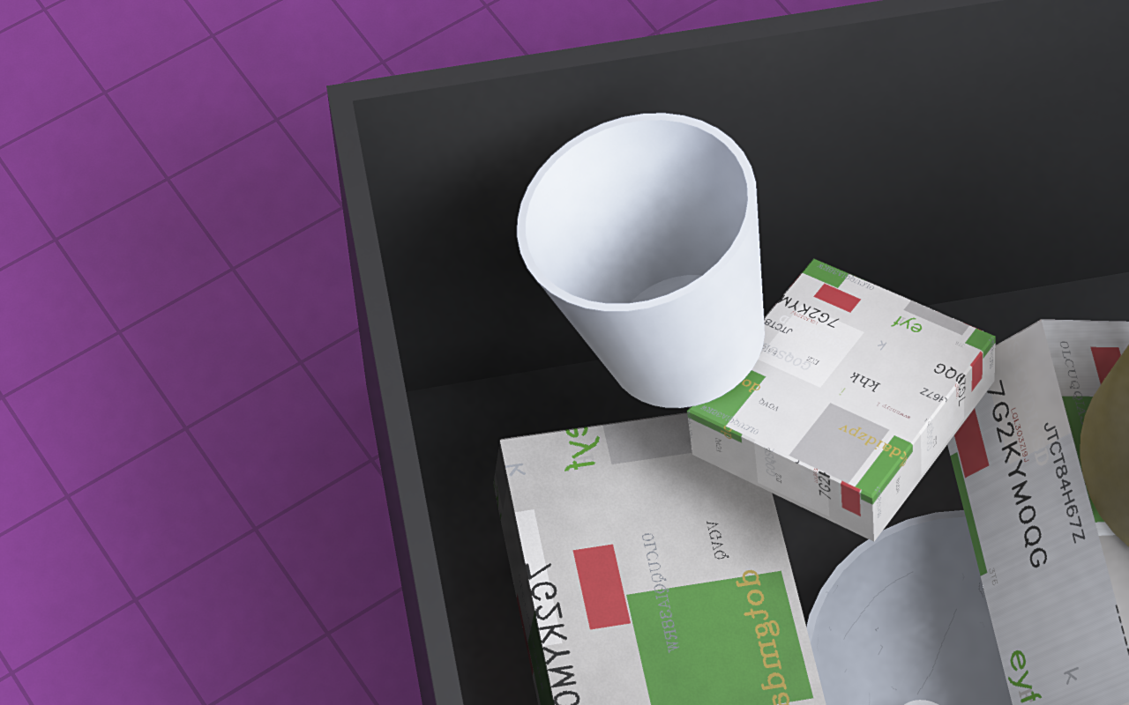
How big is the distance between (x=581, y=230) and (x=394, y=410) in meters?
0.116

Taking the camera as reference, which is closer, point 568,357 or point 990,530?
point 990,530

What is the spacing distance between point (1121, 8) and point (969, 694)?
10.93 inches

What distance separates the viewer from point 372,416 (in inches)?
42.58

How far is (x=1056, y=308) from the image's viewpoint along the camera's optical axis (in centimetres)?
112.5

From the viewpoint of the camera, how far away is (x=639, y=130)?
912mm

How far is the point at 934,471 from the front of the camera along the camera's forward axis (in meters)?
1.087

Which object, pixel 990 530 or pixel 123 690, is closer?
pixel 990 530

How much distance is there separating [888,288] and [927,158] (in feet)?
0.324

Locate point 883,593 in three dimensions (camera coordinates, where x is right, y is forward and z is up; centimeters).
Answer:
(12.7, 103.8, -9.6)

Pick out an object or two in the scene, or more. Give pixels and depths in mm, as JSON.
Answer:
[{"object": "box", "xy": [847, 398], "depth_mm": 928}]

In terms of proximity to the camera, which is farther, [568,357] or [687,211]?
[568,357]

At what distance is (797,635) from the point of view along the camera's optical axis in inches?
38.16

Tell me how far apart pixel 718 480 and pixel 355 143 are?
0.660 ft

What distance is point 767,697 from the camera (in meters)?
0.957

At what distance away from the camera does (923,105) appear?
0.988 metres

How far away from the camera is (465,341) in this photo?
1.077m

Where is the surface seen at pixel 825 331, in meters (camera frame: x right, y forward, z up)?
(0.095, 0.950, 0.008)
